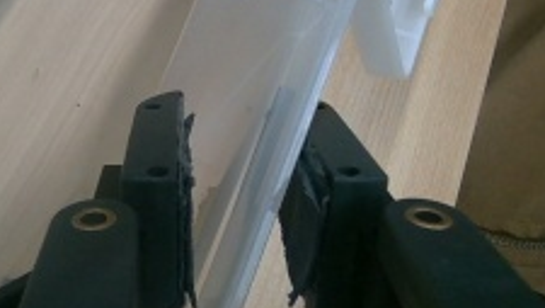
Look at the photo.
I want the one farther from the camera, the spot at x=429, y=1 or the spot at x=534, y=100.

The spot at x=534, y=100.

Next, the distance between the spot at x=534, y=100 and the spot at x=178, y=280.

22.3 cm.

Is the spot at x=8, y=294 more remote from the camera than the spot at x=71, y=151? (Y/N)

N.

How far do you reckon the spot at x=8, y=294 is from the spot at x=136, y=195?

2.3 cm.

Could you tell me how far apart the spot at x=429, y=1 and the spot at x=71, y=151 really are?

11.6 cm.

